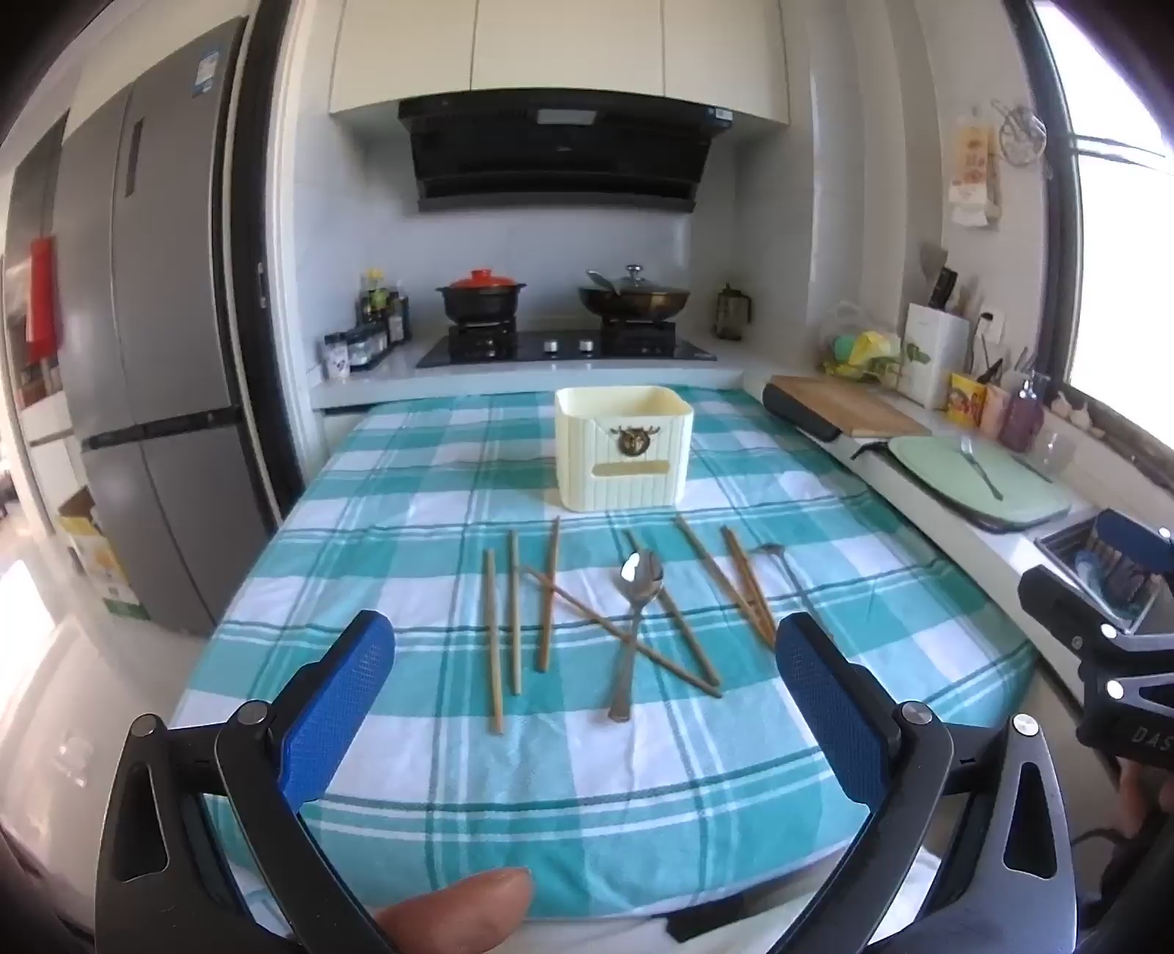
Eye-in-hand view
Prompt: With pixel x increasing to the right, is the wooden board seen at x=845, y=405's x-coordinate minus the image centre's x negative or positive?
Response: Positive

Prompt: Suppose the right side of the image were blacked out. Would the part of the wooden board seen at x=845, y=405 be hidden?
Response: Yes

